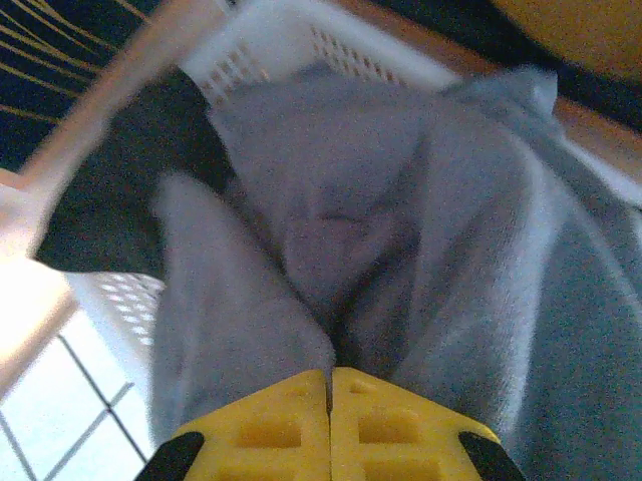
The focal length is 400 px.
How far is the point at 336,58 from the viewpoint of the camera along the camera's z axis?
0.958 feet

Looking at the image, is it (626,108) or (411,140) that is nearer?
(411,140)

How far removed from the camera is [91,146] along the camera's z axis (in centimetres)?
29.3

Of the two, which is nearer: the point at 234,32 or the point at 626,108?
the point at 626,108

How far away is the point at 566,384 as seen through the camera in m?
0.103

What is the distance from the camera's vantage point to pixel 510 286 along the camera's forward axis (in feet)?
0.311

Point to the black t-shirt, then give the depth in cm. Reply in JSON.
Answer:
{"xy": [89, 191], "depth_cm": 28.1}

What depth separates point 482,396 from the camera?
0.289ft

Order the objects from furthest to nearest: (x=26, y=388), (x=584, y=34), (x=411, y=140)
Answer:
1. (x=26, y=388)
2. (x=584, y=34)
3. (x=411, y=140)

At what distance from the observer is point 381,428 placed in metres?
0.071

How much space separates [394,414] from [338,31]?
0.866 feet

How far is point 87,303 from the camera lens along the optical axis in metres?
0.263

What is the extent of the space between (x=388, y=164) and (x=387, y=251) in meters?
0.034

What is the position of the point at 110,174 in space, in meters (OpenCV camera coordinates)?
(-0.149, -0.050, 0.280)

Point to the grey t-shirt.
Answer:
(400, 230)

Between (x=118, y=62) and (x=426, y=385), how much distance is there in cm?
32.4

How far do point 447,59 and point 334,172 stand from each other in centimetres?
13.7

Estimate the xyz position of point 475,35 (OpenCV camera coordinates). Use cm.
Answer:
(8.8, -11.8, 22.2)

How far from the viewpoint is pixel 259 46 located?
0.308 metres
